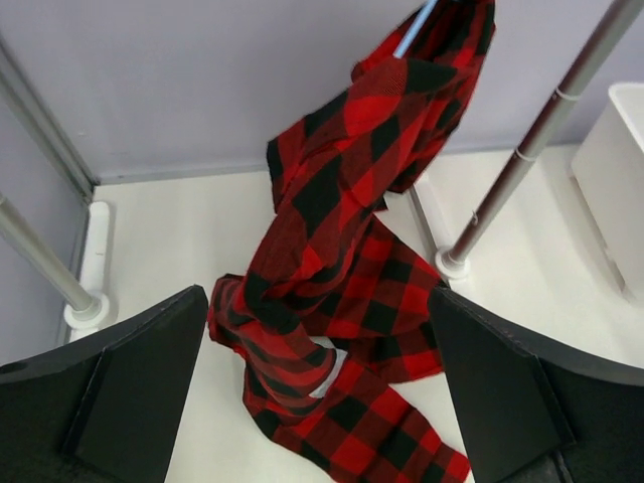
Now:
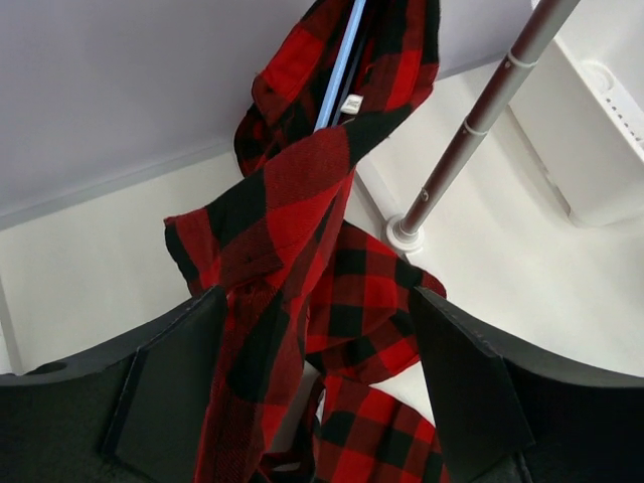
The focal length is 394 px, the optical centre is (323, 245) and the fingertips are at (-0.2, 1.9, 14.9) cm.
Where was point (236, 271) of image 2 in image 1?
[313, 144]
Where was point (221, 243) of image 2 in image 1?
[308, 135]
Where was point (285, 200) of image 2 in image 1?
[359, 96]
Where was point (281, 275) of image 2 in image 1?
[344, 143]
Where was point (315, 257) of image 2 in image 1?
[368, 173]
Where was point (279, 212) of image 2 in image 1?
[353, 103]
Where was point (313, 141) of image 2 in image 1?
[382, 61]
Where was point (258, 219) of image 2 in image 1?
[338, 111]
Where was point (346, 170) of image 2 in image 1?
[403, 89]
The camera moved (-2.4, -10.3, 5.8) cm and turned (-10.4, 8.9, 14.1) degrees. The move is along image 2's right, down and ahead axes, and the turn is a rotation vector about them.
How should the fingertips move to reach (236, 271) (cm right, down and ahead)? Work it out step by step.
Match in image 1: (313, 144)
Lens distortion: small
With the camera's turn undone = (313, 144) rotated by (10.4, -8.9, -14.1) degrees = (213, 75)
Shift in y = 75 - 271 = -196 px
Pixels from centre = 75 - 245 = -170 px
Depth = (focal length × move down - pixels from centre × move ahead) / shift = (394 × (-10.3) - (-170) × 5.8) / (-196) = (-4058.2 - (-986)) / (-196) = -3072.2 / (-196) = 15.7 cm
Right of the camera = (x - centre x) × depth / focal length = (236 - 323) × 15.7 / 394 = -3.5 cm
Down from the camera = (y - centre y) × depth / focal length = (271 - 245) × 15.7 / 394 = 1.0 cm
Offset = (right, down, depth) - fingertips = (-3.5, 1.0, 15.7) - (-0.2, 1.9, 14.9) = (-3.3, -0.9, 0.8) cm
Between the fingers? maybe
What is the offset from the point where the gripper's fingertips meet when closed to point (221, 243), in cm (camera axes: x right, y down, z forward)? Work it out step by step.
Match in image 1: (308, 135)
Lens distortion: small
With the camera's turn undone = (308, 135) rotated by (10.4, -8.9, -14.1) degrees = (204, 65)
Shift in y = 65 - 243 = -178 px
Pixels from centre = 65 - 245 = -180 px
Depth = (focal length × move down - pixels from centre × move ahead) / shift = (394 × (-10.3) - (-180) × 5.8) / (-178) = (-4058.2 - (-1044)) / (-178) = -3014.2 / (-178) = 16.9 cm
Right of the camera = (x - centre x) × depth / focal length = (221 - 323) × 16.9 / 394 = -4.4 cm
Down from the camera = (y - centre y) × depth / focal length = (243 - 245) × 16.9 / 394 = -0.1 cm
Offset = (right, down, depth) - fingertips = (-4.4, -0.1, 16.9) - (-0.2, 1.9, 14.9) = (-4.2, -2.0, 2.0) cm
Between the fingers? no
